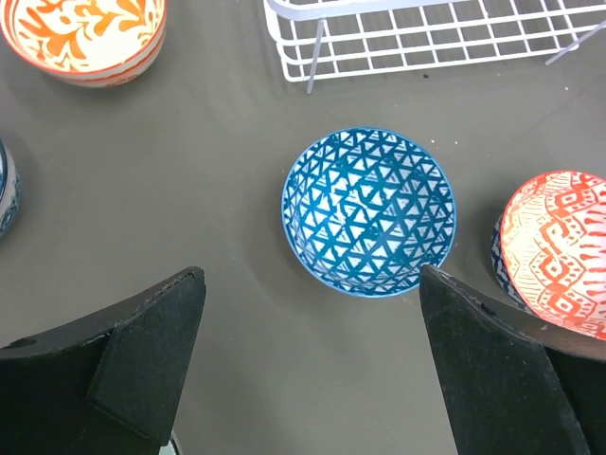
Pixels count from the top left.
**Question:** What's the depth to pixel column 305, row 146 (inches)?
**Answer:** I'd say 12.4 in.

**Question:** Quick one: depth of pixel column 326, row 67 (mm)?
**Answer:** Roughly 334 mm from the viewpoint.

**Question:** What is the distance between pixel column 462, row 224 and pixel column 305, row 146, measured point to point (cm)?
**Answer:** It's about 14.7 cm.

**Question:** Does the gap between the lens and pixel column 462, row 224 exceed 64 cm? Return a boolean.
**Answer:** false

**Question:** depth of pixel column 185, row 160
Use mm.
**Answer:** About 304 mm.

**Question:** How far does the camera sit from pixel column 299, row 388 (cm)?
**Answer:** 26.9 cm.

